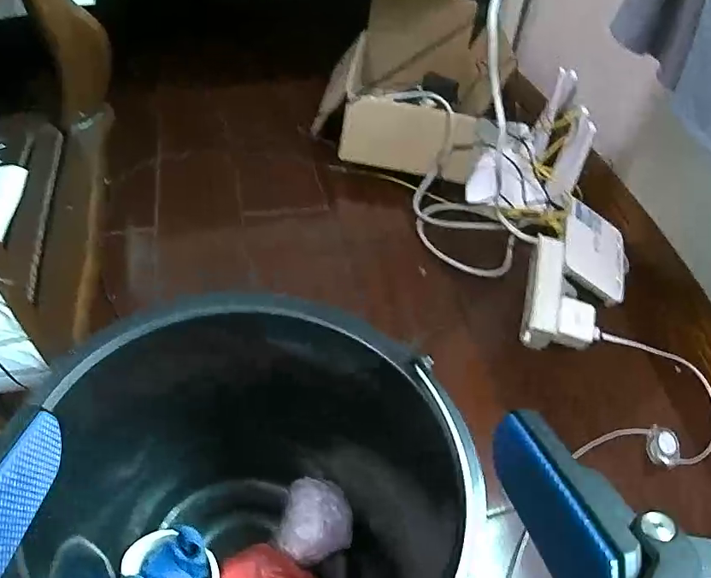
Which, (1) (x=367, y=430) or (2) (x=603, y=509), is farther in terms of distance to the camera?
(1) (x=367, y=430)

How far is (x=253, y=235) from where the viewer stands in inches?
26.14

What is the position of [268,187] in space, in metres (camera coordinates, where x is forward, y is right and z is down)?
(0.726, -0.121, -0.143)

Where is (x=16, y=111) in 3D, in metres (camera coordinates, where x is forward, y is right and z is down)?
(0.653, -0.515, -0.273)

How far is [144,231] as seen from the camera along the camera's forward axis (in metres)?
0.64

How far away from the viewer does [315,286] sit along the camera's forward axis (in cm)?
62.3

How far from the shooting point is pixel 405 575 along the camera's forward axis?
300 mm

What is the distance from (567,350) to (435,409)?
1.323 ft

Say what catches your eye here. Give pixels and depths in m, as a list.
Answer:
- blue wad [170, 575]: 0.326 m
- wooden floor [237, 201]: 0.701 m
- wooden chair [70, 38]: 0.538 m

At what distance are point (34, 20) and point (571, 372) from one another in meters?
0.78

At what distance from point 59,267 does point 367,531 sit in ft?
1.29

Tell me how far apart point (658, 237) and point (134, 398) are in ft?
2.30

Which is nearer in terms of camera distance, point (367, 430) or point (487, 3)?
point (367, 430)

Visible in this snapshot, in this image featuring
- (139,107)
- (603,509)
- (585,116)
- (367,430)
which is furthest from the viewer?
(139,107)

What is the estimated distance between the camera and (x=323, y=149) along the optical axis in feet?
2.62

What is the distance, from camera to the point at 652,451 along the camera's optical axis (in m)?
0.52

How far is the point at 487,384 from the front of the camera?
566mm

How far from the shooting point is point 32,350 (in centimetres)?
27.5
